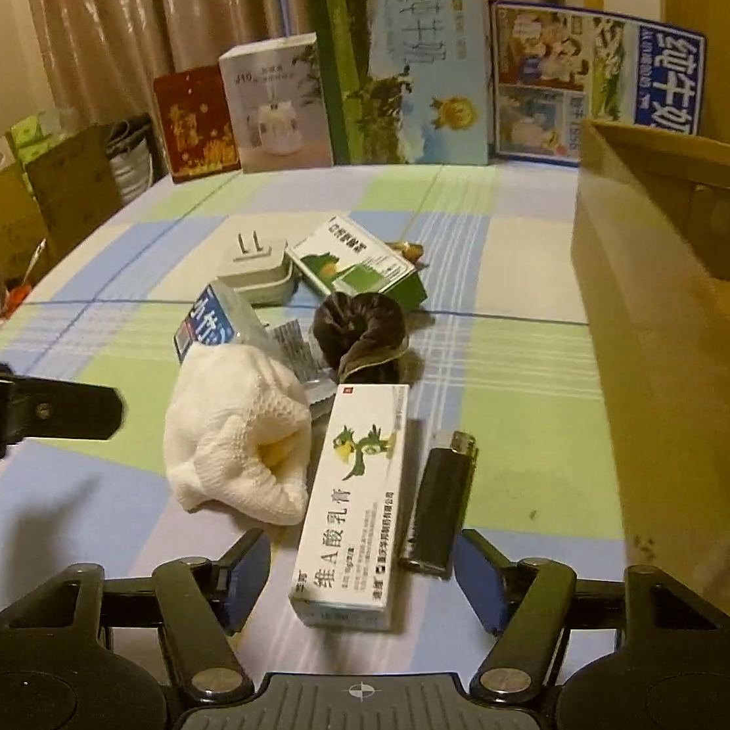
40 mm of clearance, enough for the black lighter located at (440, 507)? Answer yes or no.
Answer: yes
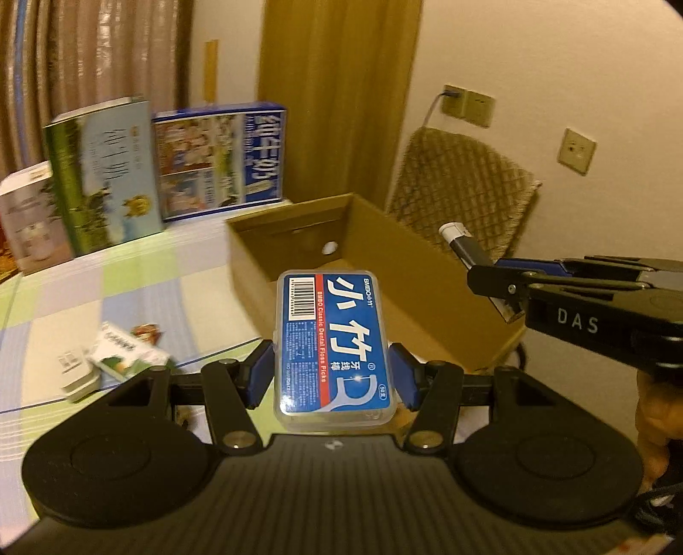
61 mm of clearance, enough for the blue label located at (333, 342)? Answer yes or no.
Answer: yes
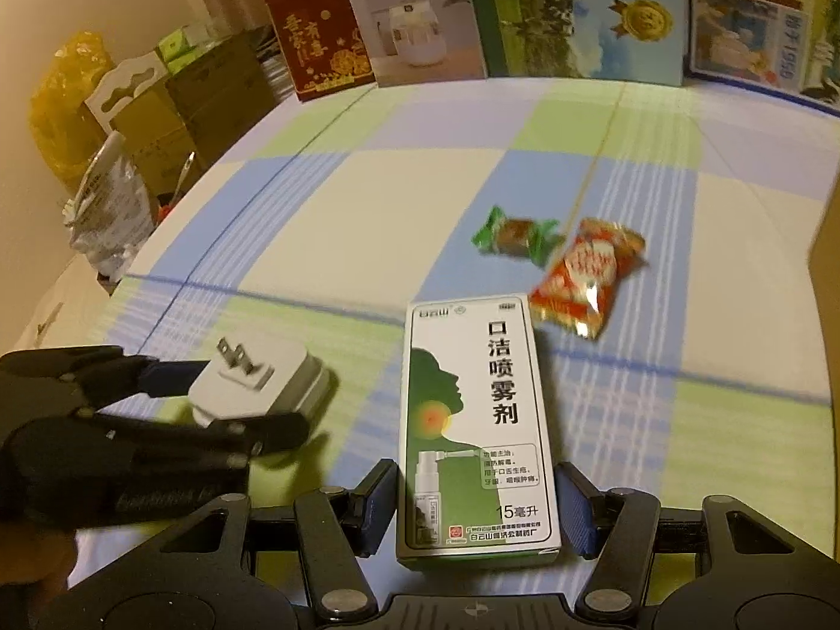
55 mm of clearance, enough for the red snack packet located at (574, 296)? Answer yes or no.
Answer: yes
